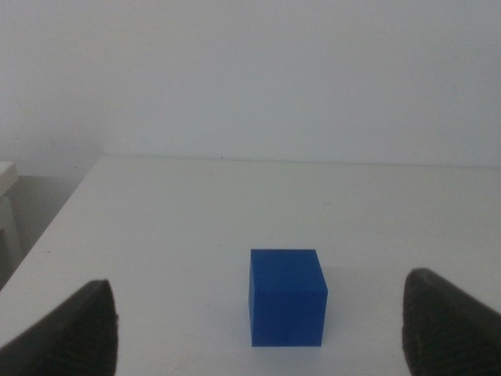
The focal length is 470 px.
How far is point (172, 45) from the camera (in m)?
0.582
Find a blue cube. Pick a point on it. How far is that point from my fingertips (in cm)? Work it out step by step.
Where the fingertips would meet: pixel (268, 304), depth ≈ 11.9 cm
Blue cube: pixel (288, 287), depth ≈ 32.1 cm
Forward = object depth - fingertip depth = 32.1 - 11.9 = 20.2 cm
Right of the fingertips ≈ 2.0 cm
Down from the fingertips ≈ 3.7 cm
Straight-line distance = √(forward² + right² + down²) = √(20.2² + 2.0² + 3.7²) = 20.6 cm
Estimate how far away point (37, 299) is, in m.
0.393
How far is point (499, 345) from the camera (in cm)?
8.0
